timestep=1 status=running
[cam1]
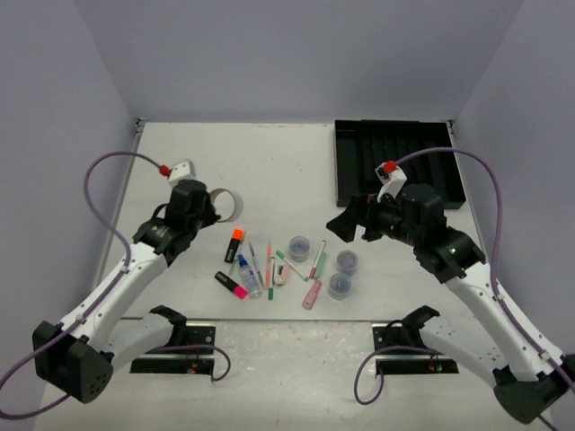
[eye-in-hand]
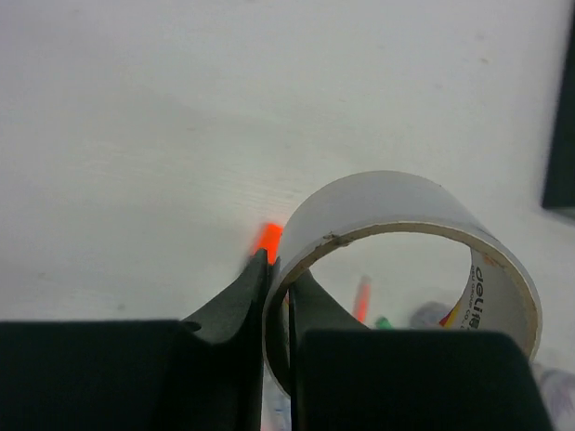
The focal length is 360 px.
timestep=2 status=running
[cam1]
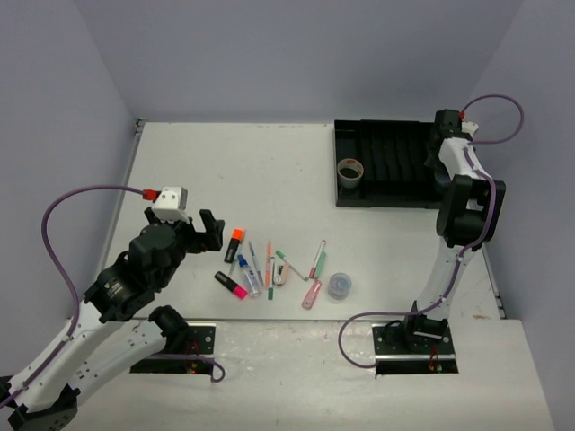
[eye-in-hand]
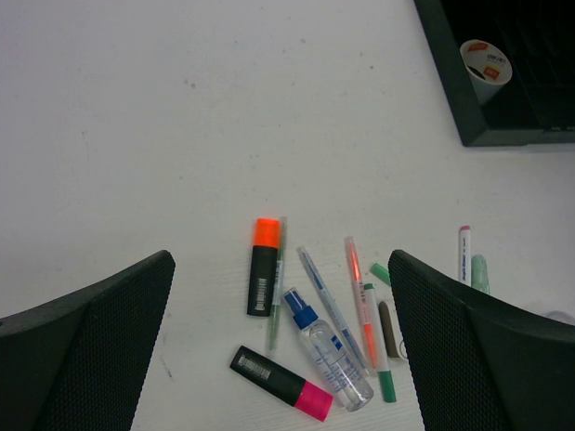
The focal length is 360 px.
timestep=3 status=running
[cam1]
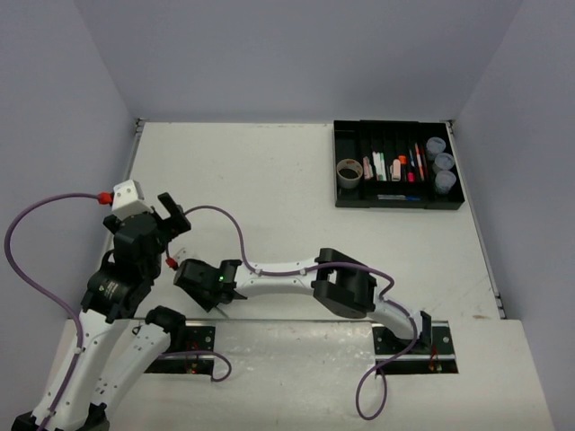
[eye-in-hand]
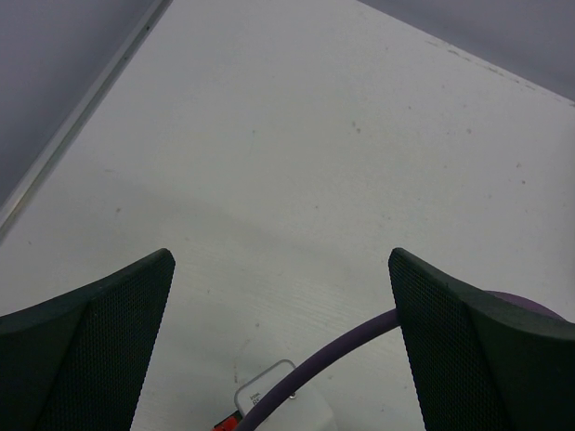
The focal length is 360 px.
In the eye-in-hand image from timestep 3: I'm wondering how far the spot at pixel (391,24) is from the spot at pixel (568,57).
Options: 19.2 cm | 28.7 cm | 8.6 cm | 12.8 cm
28.7 cm
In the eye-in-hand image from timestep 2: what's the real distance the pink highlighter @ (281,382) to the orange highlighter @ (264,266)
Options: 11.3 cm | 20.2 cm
11.3 cm
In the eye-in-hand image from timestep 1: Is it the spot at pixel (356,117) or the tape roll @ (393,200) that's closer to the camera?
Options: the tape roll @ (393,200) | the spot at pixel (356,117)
the tape roll @ (393,200)
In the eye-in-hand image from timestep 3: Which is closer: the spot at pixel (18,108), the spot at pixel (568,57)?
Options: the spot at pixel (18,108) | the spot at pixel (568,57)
the spot at pixel (18,108)
